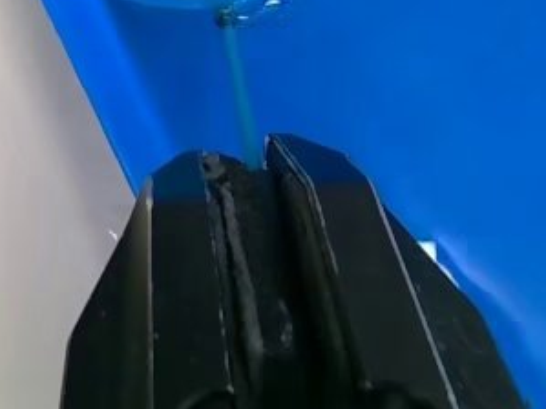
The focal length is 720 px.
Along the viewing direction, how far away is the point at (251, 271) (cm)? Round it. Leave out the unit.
7
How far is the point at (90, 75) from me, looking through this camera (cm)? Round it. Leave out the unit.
13
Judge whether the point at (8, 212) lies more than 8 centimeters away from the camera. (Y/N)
Y
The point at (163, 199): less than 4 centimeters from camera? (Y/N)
N
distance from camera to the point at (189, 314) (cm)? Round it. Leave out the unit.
6
